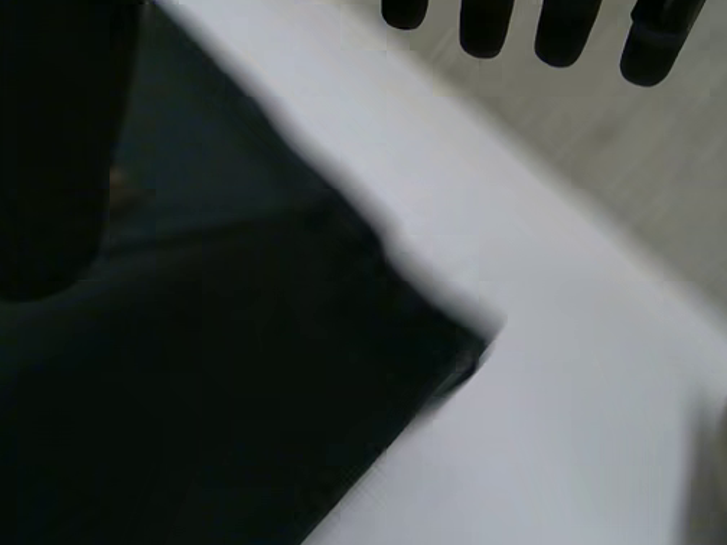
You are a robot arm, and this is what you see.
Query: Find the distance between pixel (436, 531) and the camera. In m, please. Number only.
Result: 0.207
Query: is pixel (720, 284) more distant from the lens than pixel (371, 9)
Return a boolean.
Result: False
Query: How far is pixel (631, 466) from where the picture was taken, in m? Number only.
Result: 0.301
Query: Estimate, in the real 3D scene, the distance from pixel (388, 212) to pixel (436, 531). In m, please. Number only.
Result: 0.198
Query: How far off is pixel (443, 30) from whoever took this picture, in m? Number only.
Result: 0.644
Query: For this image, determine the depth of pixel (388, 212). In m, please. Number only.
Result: 0.355
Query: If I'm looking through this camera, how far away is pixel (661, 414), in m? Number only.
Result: 0.359
